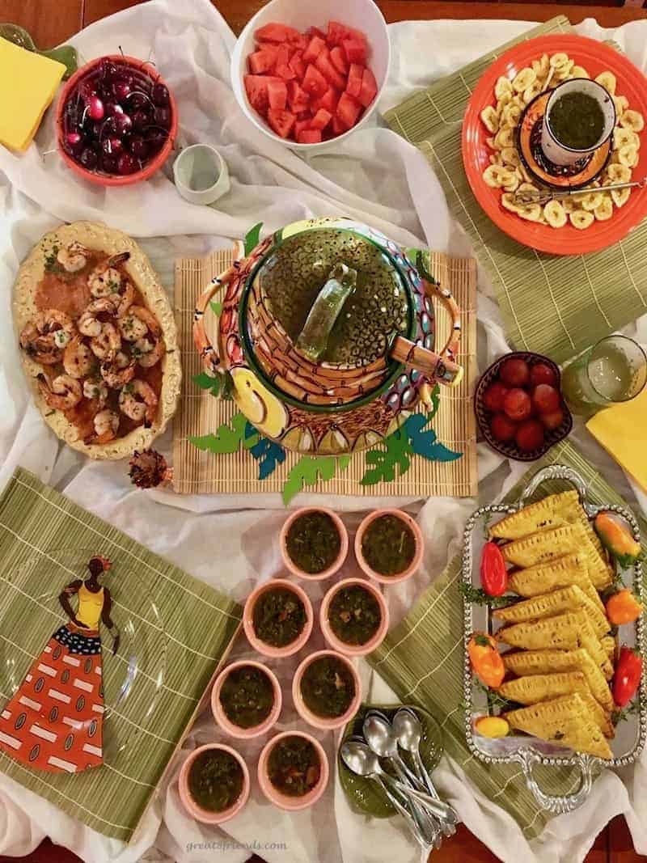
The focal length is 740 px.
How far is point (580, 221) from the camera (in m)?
1.34
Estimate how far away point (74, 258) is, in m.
1.36
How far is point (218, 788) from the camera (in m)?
1.26
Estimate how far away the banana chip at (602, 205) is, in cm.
134.4
